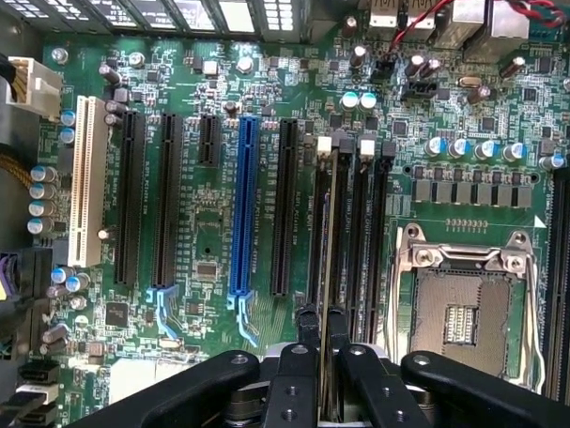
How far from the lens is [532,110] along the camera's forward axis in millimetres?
190

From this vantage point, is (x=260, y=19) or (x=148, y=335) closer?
(x=260, y=19)

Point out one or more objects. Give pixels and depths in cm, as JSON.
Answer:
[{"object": "ram", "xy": [328, 231], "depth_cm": 18.7}, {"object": "processor socket", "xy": [461, 308], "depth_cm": 19.0}]

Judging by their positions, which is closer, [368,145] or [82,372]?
[368,145]

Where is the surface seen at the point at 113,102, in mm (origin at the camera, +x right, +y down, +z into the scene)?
(-86, -56, 187)

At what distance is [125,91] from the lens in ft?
0.645

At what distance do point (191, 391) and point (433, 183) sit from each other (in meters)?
0.155

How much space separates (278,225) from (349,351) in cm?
9.0

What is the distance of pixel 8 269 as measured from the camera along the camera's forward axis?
17.0 cm

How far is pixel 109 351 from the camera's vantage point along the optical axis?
19.9 cm

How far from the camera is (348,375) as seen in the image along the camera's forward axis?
0.099 m

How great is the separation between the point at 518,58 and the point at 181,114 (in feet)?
0.565

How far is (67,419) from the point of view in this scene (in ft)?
0.657

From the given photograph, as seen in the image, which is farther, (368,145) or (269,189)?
(269,189)

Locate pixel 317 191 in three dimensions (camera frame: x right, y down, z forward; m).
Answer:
(0.017, -0.011, 0.192)

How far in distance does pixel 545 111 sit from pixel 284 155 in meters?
0.139

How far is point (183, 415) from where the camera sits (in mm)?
84

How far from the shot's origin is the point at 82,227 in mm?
185
